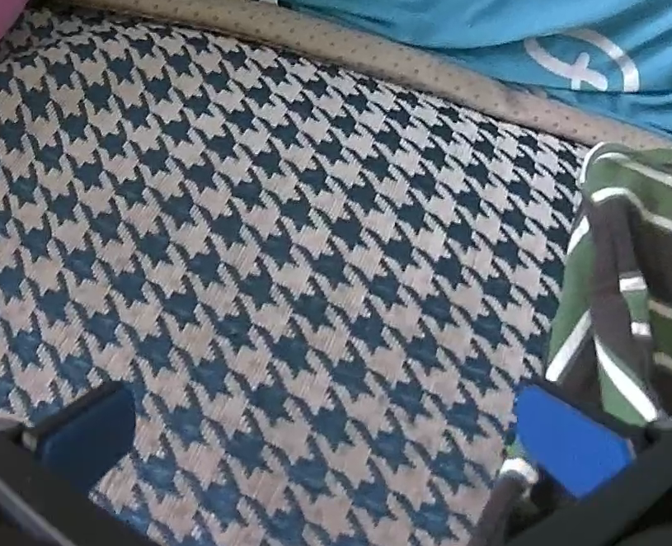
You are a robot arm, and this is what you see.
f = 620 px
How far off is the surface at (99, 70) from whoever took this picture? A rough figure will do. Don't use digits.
Thirty centimetres.
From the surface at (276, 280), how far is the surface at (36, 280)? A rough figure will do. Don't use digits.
Ten centimetres.
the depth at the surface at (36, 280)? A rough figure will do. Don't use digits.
Twenty-four centimetres.
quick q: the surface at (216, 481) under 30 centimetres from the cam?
Yep.
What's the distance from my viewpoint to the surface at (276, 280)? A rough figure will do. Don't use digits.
Twenty-six centimetres.
